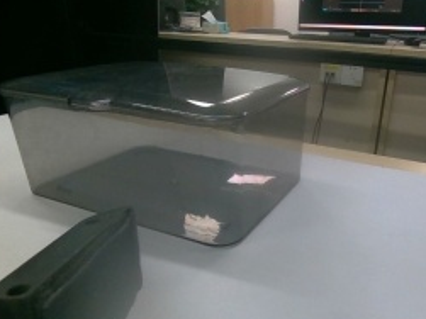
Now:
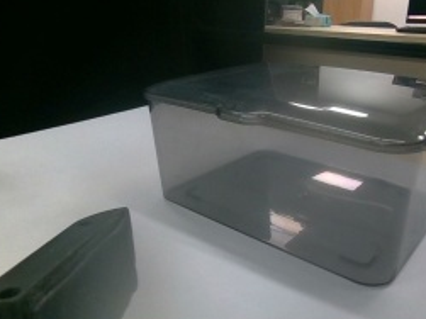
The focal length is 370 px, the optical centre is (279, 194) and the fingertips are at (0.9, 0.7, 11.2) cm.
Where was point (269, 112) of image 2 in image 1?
[115, 99]
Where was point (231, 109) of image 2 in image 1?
[81, 99]
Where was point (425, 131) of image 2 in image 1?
[250, 108]
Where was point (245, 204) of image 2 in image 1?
[112, 192]
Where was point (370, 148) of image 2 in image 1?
[201, 124]
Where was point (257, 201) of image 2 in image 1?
[123, 188]
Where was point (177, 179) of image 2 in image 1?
[45, 174]
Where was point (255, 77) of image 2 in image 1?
[116, 72]
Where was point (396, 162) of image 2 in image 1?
[225, 137]
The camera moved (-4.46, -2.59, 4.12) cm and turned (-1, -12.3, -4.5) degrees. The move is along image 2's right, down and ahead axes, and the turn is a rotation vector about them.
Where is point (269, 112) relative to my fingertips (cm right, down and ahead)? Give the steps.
In image 1: (115, 99)
Lens distortion: small
With the camera's turn undone = (115, 99) rotated by (1, 12.3, 4.5) degrees = (210, 90)
Disparity in x = 210 - 269 = -59 px
Pixels from centre = 210 - 279 = -69 px
Depth = (focal length * move right - pixels from centre * move ahead) / disparity = (370 * (-4.46) - (-69) * 4.12) / (-59) = (-1650.2 - (-284.28)) / (-59) = -1365.92 / (-59) = 23.2 cm
Right of the camera = (x - centre x) * depth / focal length = (269 - 279) * 23.2 / 370 = -0.6 cm
Down from the camera = (y - centre y) * depth / focal length = (112 - 194) * 23.2 / 370 = -5.1 cm
Offset = (right, down, depth) - fingertips = (-0.6, -5.1, 23.2) - (0.9, 0.7, 11.2) = (-1.5, -5.8, 12.0) cm
Between the fingers? no
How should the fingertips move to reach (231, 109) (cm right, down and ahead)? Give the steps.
In image 1: (81, 99)
Lens distortion: small
With the camera's turn undone = (81, 99) rotated by (1, 12.3, 4.5) degrees = (181, 89)
Disparity in x = 181 - 231 = -50 px
Pixels from centre = 181 - 279 = -98 px
Depth = (focal length * move right - pixels from centre * move ahead) / disparity = (370 * (-4.46) - (-98) * 4.12) / (-50) = (-1650.2 - (-403.76)) / (-50) = -1246.44 / (-50) = 24.9 cm
Right of the camera = (x - centre x) * depth / focal length = (231 - 279) * 24.9 / 370 = -3.2 cm
Down from the camera = (y - centre y) * depth / focal length = (109 - 194) * 24.9 / 370 = -5.7 cm
Offset = (right, down, depth) - fingertips = (-3.2, -5.7, 24.9) - (0.9, 0.7, 11.2) = (-4.1, -6.4, 13.7) cm
Between the fingers? no
